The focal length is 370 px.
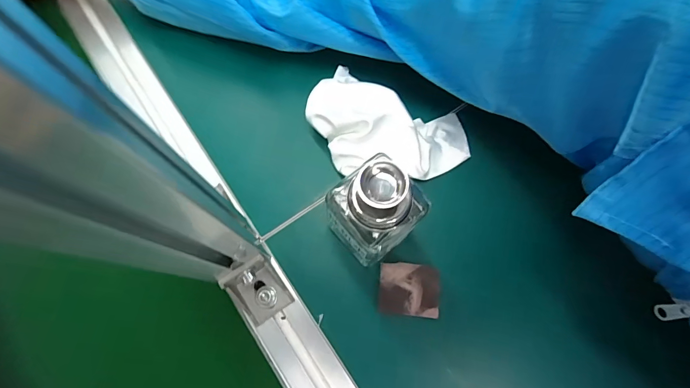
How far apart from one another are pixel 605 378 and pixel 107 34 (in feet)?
1.74

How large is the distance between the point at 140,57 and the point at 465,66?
0.30 meters

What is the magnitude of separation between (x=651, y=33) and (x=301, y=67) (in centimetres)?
26.5

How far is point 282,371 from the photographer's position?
276mm

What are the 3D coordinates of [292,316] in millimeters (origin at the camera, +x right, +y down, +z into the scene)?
(-41, 96, 289)

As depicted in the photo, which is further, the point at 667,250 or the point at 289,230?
the point at 289,230

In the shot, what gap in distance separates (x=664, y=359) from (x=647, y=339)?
0.01m

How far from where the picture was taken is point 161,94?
13.72 inches

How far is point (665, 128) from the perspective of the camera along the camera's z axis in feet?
0.61

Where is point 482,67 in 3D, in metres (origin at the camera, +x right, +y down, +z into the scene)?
(0.099, -0.090, 0.264)

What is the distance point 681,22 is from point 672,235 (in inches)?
4.25

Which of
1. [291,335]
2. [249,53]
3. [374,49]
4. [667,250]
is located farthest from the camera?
[249,53]

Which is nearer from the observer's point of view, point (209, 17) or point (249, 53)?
point (209, 17)

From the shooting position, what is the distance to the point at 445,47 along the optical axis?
0.27 meters

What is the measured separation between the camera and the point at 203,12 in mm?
322

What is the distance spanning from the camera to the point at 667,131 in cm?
18.5

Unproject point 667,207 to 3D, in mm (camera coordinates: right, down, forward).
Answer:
(172, 7, 196)

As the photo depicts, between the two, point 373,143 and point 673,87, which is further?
point 373,143

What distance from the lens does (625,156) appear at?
208 millimetres

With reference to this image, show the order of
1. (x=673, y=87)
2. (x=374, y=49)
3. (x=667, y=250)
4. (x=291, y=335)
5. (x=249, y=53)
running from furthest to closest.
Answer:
1. (x=249, y=53)
2. (x=374, y=49)
3. (x=291, y=335)
4. (x=667, y=250)
5. (x=673, y=87)

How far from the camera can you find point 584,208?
0.22 metres

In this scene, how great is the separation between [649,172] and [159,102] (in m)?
0.38

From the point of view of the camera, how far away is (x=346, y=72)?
346 millimetres
